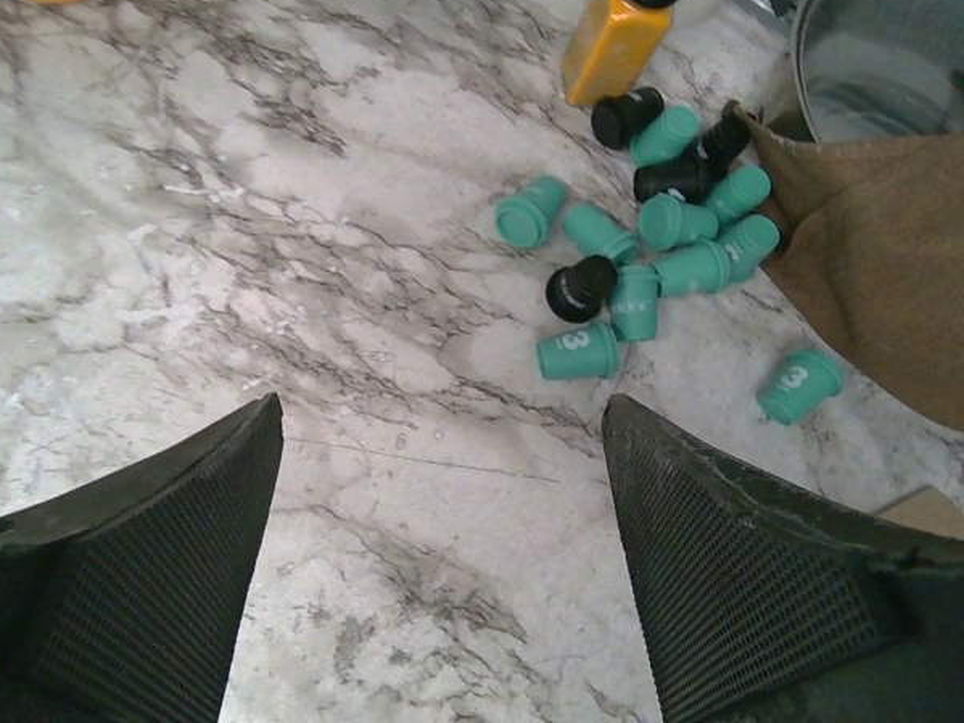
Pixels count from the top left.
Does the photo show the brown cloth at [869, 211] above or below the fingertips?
above
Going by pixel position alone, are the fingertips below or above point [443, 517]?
above
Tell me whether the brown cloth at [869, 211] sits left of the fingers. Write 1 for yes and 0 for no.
0
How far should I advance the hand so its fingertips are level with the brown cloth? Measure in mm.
196 mm
